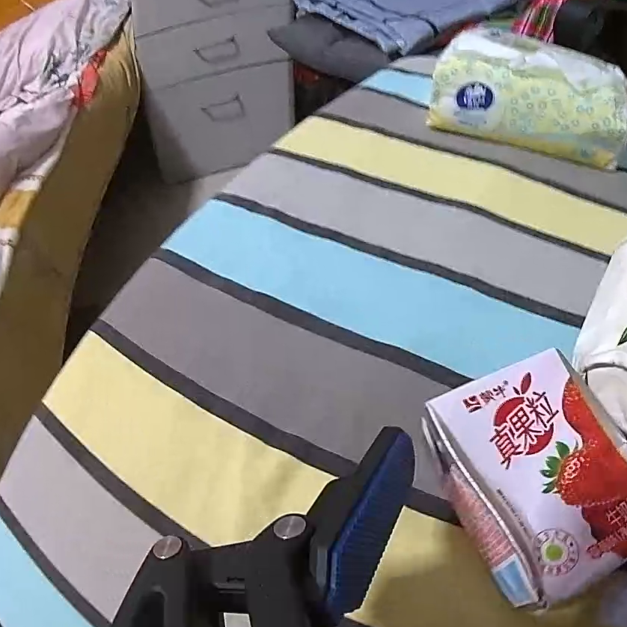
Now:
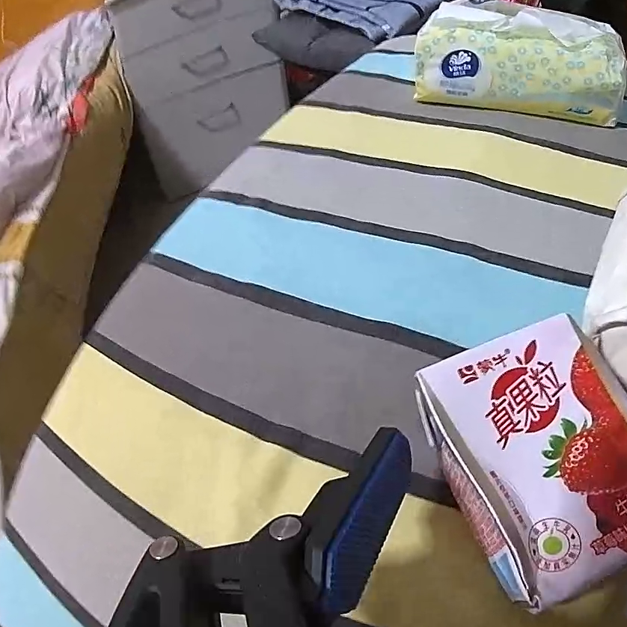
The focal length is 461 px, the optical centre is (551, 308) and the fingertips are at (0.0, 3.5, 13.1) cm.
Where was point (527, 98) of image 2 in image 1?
[536, 136]
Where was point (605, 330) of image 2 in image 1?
[592, 369]
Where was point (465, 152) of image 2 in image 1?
[473, 184]
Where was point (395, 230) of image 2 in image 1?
[403, 256]
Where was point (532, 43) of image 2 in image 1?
[545, 83]
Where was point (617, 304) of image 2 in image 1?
[604, 347]
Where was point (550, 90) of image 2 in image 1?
[558, 130]
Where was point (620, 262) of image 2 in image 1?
[611, 308]
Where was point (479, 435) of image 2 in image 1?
[485, 458]
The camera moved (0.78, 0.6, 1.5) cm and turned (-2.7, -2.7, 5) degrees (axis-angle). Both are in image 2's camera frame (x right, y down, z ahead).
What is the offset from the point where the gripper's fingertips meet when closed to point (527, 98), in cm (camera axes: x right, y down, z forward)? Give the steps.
Match in image 1: (536, 136)
Lens distortion: too large to triangulate
Depth ~ 25.9 cm
Right of the camera ~ -1.5 cm
Down from the camera ~ -12.8 cm
Offset = (right, down, depth) - fingertips = (-1.5, -12.8, 25.9) - (0.0, 3.5, 13.1) = (-1.5, -16.3, 12.8) cm
Between the fingers? no
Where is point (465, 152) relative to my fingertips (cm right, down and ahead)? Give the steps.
Match in image 1: (473, 184)
Lens distortion: too large to triangulate
Depth ~ 23.7 cm
Right of the camera ~ -4.7 cm
Down from the camera ~ -8.5 cm
Offset = (right, down, depth) - fingertips = (-4.7, -8.5, 23.7) - (0.0, 3.5, 13.1) = (-4.7, -12.0, 10.6) cm
Between the fingers? no
